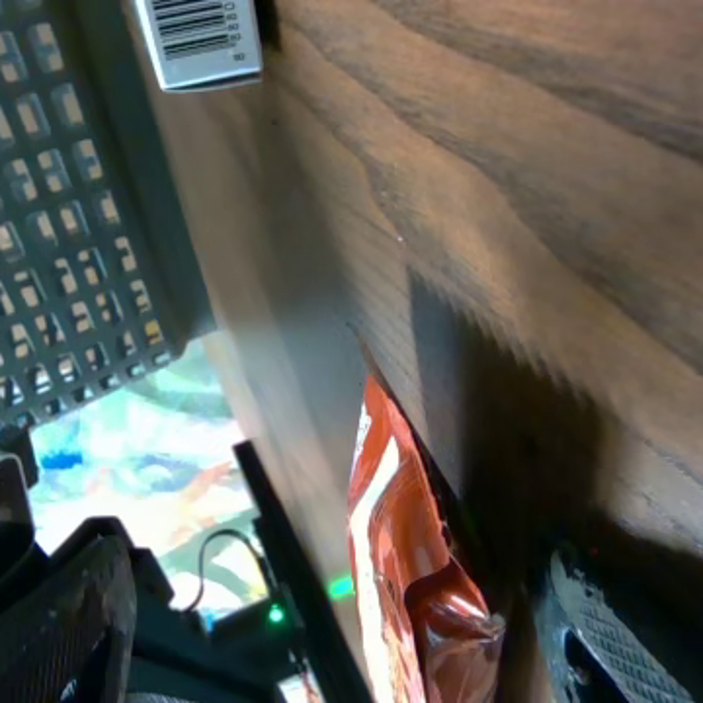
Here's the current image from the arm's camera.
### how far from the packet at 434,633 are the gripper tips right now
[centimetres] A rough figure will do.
approx. 2 centimetres

